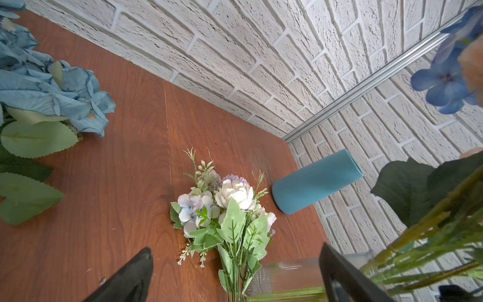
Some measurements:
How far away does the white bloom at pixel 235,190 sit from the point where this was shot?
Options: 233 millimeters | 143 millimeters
233 millimeters

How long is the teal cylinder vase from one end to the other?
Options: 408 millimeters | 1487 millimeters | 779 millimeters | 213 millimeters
213 millimeters

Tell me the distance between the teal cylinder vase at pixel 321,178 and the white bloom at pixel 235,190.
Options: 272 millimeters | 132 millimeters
272 millimeters

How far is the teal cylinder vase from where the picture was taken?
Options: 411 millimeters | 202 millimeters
411 millimeters

